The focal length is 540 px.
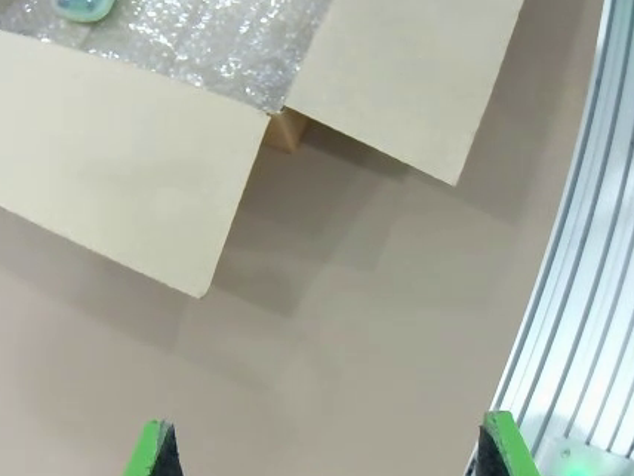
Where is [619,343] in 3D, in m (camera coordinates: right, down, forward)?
(0.339, 0.112, 0.527)

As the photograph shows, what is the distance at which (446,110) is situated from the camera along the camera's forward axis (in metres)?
0.336

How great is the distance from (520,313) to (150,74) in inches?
12.77

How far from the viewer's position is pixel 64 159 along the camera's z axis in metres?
0.350

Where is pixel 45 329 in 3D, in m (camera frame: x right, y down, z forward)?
(-0.236, 0.076, 0.421)

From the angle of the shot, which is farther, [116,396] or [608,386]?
[608,386]

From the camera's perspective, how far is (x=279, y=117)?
1.083ft

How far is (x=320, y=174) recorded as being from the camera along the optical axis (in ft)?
1.381

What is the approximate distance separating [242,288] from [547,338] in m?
0.333

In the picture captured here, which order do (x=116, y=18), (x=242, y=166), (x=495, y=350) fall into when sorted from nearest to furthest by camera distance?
(x=242, y=166) < (x=495, y=350) < (x=116, y=18)

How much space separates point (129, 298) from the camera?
1.375 feet

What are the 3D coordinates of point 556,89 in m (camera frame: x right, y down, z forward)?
(0.203, -0.129, 0.417)

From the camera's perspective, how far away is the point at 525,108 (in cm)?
41.7

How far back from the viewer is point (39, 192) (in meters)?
0.355

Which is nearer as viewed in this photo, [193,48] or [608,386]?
[193,48]

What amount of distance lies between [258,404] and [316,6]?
329 millimetres

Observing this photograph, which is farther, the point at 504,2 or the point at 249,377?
the point at 249,377

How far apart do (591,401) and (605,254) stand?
0.537 feet

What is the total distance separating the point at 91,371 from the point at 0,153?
0.193 m

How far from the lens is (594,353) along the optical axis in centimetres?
52.7

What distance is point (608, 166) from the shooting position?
1.813ft

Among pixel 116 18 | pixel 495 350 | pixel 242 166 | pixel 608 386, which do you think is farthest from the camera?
pixel 608 386

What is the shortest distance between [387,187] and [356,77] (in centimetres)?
11.4
